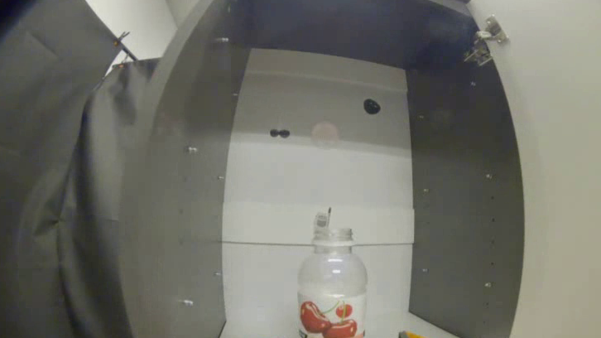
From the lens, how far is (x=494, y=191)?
267 mm

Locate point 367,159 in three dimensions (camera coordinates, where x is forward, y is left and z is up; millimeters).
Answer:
(501, -128, 22)

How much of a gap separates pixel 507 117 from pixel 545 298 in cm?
24.5

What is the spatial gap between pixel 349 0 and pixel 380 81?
25.4 centimetres

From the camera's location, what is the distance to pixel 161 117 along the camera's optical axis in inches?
6.72

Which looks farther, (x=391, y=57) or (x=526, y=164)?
(x=391, y=57)

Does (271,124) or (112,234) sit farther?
(112,234)

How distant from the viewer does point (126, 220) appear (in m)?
0.14

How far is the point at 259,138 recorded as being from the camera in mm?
478

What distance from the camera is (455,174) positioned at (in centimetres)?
35.7

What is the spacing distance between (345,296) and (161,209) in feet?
0.55

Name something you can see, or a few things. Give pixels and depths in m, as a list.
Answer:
- grey cabinet (180, 212): 0.225 m
- red fruit label (333, 328): 0.185 m

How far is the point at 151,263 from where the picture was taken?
0.508ft

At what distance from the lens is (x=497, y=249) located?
24.3 centimetres

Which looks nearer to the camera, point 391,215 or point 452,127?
point 452,127

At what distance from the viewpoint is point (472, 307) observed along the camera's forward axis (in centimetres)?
26.0

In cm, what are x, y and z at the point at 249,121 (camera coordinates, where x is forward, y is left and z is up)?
(48.4, 9.6, 10.2)

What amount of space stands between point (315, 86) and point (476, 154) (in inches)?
13.72
